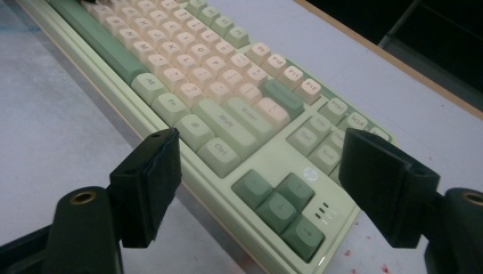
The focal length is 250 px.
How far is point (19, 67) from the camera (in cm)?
18.2
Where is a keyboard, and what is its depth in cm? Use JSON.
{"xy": [173, 63], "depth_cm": 19.3}
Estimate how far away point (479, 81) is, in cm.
124.9
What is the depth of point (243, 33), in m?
0.230
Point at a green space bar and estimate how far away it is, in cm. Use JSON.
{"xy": [103, 42], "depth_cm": 18.3}
